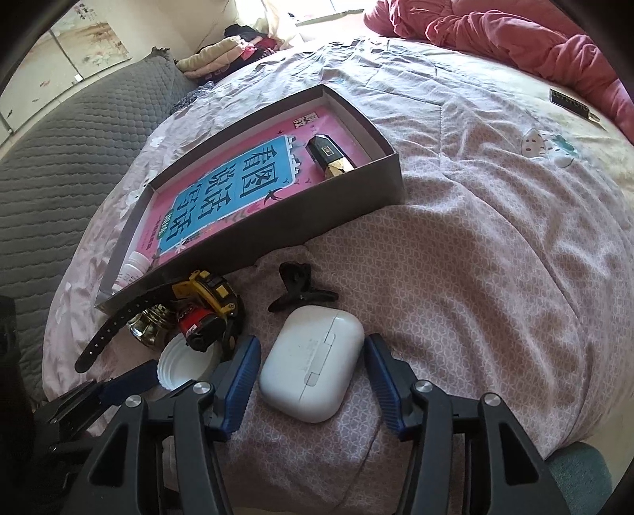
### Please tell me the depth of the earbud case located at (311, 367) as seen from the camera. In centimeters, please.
~10.5 cm

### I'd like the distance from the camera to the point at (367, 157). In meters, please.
~0.169 m

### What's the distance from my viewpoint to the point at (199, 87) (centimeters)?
~109.7 cm

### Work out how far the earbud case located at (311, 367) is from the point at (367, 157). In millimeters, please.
~153 mm

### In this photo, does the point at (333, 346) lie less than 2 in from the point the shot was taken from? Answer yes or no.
No

